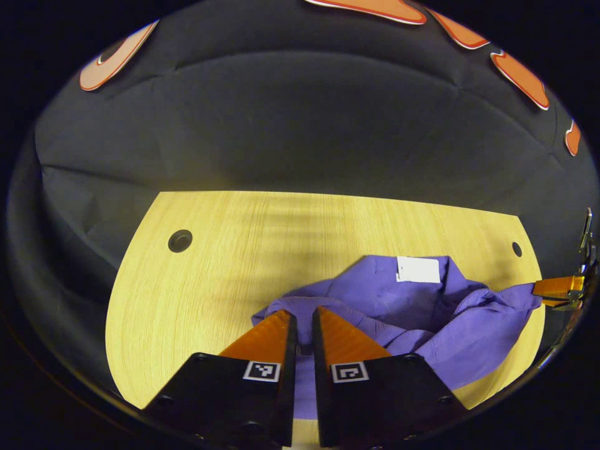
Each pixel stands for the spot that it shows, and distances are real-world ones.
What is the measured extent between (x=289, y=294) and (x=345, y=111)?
329 millimetres

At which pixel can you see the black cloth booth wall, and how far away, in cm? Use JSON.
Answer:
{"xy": [304, 124], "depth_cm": 27.0}

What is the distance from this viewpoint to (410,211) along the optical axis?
417mm

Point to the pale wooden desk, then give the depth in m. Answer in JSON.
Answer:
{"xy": [204, 275], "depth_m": 0.325}

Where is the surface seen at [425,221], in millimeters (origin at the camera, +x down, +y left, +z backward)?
(-11, -290, -398)

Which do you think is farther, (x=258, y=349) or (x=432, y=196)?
(x=432, y=196)

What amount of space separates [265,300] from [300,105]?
0.341 meters

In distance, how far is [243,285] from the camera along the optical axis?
0.314m

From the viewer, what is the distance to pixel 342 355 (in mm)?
79

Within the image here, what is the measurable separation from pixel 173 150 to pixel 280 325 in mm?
382

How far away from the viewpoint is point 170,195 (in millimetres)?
472

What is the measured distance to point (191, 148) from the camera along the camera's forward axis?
30.7 centimetres

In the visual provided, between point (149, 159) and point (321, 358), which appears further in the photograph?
point (149, 159)

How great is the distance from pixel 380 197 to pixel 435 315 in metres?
0.313

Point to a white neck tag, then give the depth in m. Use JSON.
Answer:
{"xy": [419, 270], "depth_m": 0.303}

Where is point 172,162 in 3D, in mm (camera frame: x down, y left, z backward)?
(-149, 264, -334)

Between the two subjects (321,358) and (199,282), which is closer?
(321,358)

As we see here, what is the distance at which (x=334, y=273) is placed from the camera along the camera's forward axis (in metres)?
0.329

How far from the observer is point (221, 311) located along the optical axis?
0.923 feet

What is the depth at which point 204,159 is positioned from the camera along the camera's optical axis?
0.340 m
